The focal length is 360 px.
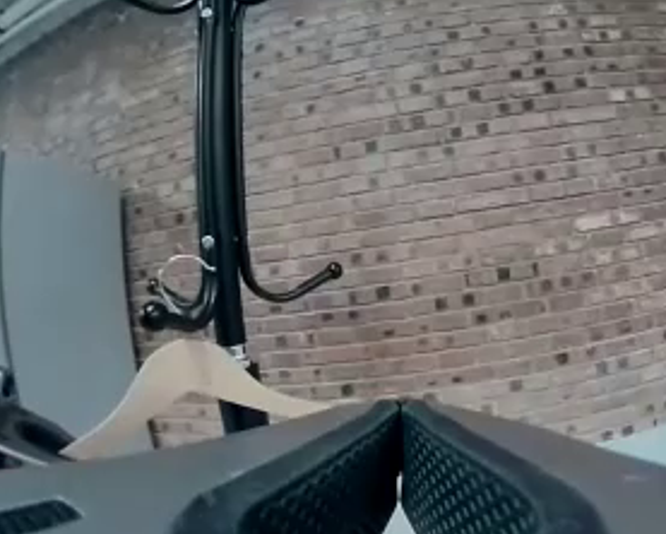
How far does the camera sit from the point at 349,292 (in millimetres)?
1142

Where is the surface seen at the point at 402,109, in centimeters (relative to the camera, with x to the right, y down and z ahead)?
(21.2, -50.2, 107.0)

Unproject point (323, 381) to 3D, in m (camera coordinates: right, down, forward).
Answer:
(-0.036, 0.370, 1.182)

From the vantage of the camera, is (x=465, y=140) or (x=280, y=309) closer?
(x=465, y=140)

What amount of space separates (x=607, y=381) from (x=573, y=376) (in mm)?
122

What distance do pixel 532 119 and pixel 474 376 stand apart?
0.837 m

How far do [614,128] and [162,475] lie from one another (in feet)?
4.353

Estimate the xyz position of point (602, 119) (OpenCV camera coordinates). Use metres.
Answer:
(0.856, -0.465, 0.898)

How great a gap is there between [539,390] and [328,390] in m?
0.670

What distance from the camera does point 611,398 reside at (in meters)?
0.936

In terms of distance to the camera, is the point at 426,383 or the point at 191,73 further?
the point at 191,73

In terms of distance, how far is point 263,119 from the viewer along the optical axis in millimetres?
1195

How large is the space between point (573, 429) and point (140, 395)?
1212 millimetres

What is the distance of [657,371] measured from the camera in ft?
2.914

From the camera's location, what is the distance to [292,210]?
117.9 centimetres

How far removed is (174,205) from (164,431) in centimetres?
85.3

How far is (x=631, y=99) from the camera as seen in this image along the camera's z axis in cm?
86.2

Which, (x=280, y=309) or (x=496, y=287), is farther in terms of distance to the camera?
(x=280, y=309)

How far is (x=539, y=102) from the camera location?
95.1 centimetres

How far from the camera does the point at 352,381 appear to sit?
1.156 metres

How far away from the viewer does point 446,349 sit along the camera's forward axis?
42.23 inches
